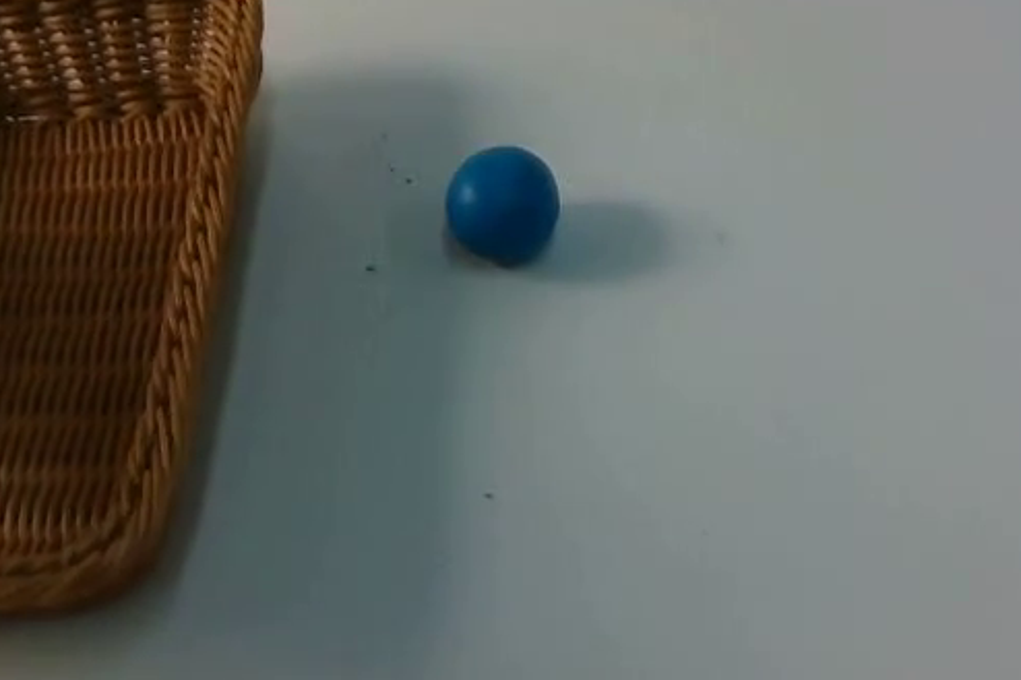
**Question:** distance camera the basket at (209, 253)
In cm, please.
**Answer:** around 46.7 cm

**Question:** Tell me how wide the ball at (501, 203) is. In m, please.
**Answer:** around 0.042 m

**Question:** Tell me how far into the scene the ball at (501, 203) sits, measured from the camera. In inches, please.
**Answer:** around 18.4 in

